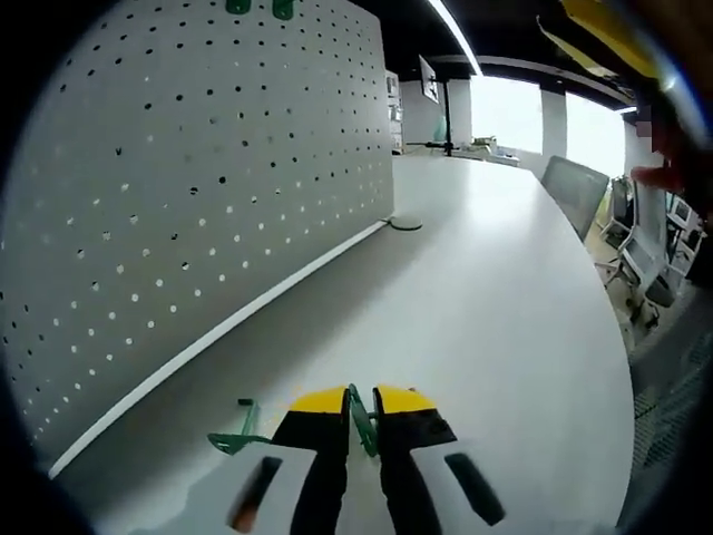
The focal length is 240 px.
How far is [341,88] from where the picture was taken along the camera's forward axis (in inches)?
8.33

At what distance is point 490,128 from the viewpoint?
369.8 cm

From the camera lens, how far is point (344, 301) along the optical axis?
0.22 meters

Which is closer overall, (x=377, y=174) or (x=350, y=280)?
(x=350, y=280)

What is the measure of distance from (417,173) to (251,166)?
792mm

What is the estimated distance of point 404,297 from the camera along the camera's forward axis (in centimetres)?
21.9

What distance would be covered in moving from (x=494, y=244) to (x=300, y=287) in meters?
0.27

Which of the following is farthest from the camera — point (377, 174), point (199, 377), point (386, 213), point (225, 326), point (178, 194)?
point (386, 213)

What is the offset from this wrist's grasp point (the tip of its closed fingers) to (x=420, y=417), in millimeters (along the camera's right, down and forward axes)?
(24, -1, -54)

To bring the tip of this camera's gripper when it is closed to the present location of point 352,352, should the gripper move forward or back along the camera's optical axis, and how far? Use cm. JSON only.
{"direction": "forward", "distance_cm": 4.4}

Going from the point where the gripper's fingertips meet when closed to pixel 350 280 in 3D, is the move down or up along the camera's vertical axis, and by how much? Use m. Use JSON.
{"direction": "up", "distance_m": 0.046}

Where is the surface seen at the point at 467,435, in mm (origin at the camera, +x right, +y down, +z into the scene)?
(63, 92, 104)

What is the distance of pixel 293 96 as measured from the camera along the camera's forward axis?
0.17 meters

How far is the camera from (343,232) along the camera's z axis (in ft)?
0.98

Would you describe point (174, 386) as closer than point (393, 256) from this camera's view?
Yes

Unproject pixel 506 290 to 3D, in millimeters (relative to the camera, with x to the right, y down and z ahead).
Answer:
(153, 14, 211)

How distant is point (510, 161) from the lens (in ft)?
7.71

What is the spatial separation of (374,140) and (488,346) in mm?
290

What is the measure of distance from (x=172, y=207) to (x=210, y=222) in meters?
0.04

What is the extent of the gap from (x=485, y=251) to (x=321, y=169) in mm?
228

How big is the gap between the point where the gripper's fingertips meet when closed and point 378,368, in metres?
0.04

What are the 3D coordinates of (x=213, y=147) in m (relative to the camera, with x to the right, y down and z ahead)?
(-0.111, -0.098, 0.135)

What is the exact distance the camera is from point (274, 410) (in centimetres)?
12.8

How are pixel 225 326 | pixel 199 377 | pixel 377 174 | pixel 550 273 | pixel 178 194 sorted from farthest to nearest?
1. pixel 377 174
2. pixel 550 273
3. pixel 225 326
4. pixel 199 377
5. pixel 178 194

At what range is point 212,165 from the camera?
0.14m

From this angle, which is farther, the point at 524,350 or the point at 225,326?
the point at 225,326

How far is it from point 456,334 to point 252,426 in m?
0.16
